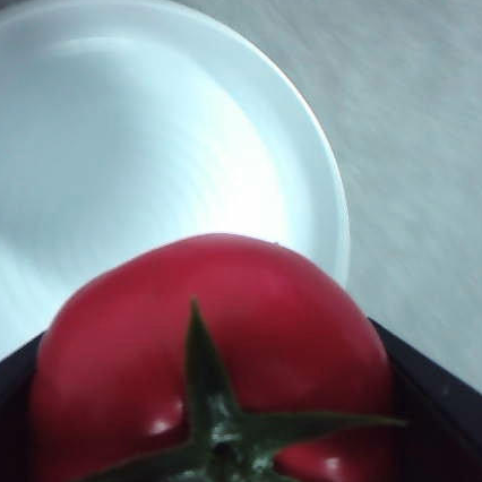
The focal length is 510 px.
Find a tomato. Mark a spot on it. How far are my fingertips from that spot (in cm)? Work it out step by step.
Where the fingertips would meet: at (218, 336), depth: about 12.3 cm
Tomato: at (300, 349), depth: about 8.9 cm
Ahead = object depth - fingertip depth = 8.9 - 12.3 = -3.4 cm
Right of the fingertips: about 1.4 cm
Down from the fingertips: about -0.6 cm
Total distance = sqrt(ahead^2 + right^2 + down^2) = sqrt((-3.4)^2 + 1.4^2 + (-0.6)^2) = 3.7 cm
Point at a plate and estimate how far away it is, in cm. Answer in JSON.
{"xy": [91, 128], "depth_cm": 20.8}
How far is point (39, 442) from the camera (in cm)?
8.8
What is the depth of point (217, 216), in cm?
22.4
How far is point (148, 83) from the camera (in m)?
0.211
